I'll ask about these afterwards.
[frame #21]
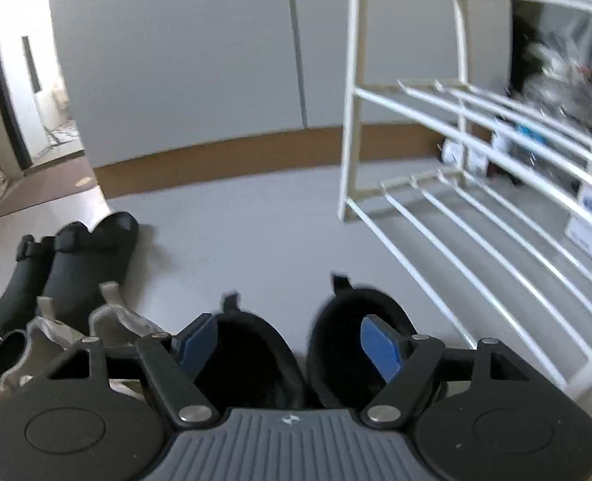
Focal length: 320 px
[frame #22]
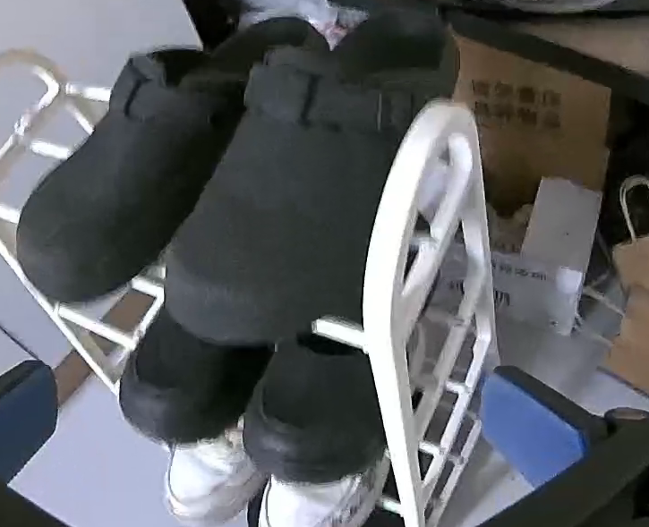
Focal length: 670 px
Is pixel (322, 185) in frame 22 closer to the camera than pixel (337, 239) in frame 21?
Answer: Yes.
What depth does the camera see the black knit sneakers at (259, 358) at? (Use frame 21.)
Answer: Approximately 240 millimeters.
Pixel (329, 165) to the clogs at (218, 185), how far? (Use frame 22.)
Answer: Approximately 64 millimeters.
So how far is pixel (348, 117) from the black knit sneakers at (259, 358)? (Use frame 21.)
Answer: Approximately 324 millimeters.
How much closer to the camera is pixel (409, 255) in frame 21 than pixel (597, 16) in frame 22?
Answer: 185 millimeters.
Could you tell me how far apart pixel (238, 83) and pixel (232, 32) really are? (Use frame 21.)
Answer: Approximately 99 millimeters.
